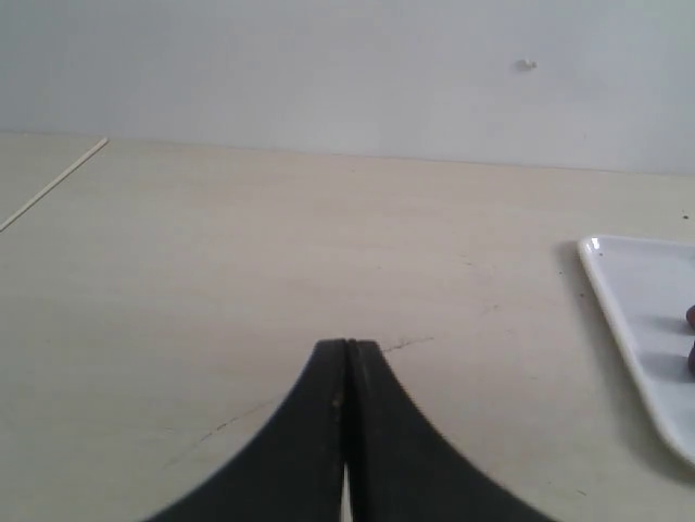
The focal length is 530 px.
Q: Determine the distance from the surface at column 327, row 459 to the tray near column 641, row 315.
[A] 21 cm
[B] 10 cm
[C] 43 cm
A: C
Q: What's nearer the camera in this picture, the surface at column 29, row 321 or the surface at column 597, row 257?
[A] the surface at column 29, row 321
[B] the surface at column 597, row 257
A: A
Q: Depth-wise, the surface at column 304, row 63 or the surface at column 327, row 459: which comes first?
[A] the surface at column 304, row 63
[B] the surface at column 327, row 459
A: B
Q: So how far is the surface at column 29, row 321 from the surface at column 226, row 259?
[A] 8 cm
[B] 16 cm
A: B
Q: What's the distance from my viewpoint to the surface at column 451, row 400?
[A] 35 cm
[B] 12 cm
[C] 60 cm
[D] 20 cm
A: A
Q: Say the depth of the tray near column 641, row 315.
[A] 17 cm
[B] 43 cm
[C] 27 cm
[D] 11 cm
A: B
Q: How far off is the surface at column 226, row 259 from whoever took this picture?
[A] 48 cm
[B] 92 cm
A: A
Q: camera to the surface at column 215, row 294 distance pls
[A] 44 cm
[B] 64 cm
A: A
